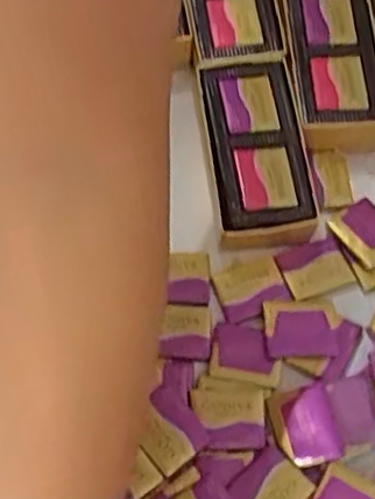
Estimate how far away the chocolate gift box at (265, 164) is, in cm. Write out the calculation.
Endpoints: (243, 62), (273, 245)
Actual size ≈ 11.2 cm
Size in pixels = sqrt((273 - 243)^2 + (245 - 62)^2) = 185 px
Focal length ≈ 680 px
Distance = focal length * actual size / size in pixels = 680 * 11.2 / 185 = 41.2 cm
